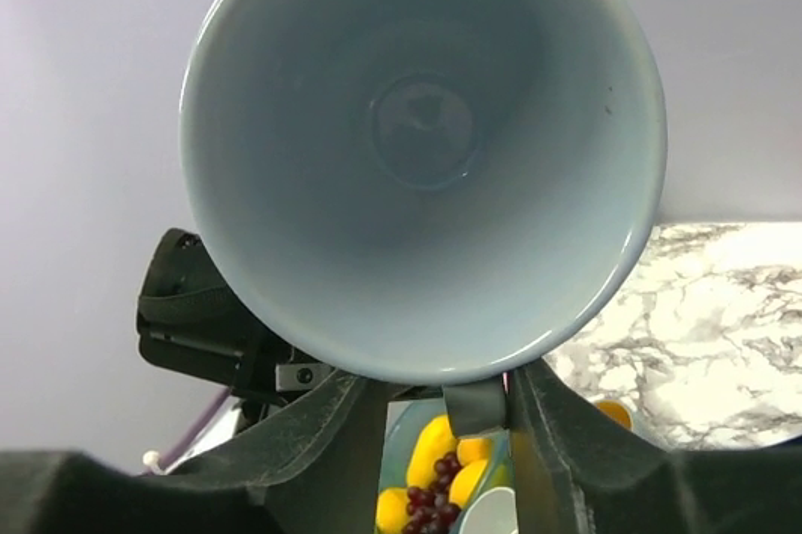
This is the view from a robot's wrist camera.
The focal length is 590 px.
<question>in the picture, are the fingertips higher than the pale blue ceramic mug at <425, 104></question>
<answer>no</answer>
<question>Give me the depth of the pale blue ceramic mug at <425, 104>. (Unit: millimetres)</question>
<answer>166</answer>
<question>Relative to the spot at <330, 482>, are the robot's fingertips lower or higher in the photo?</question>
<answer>higher</answer>
